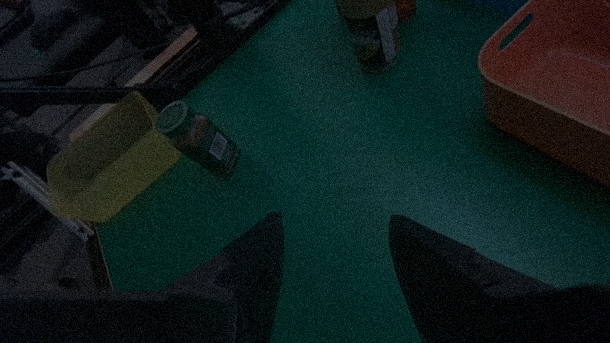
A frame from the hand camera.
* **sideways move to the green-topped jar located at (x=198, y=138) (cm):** left by 14
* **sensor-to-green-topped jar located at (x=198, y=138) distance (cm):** 36
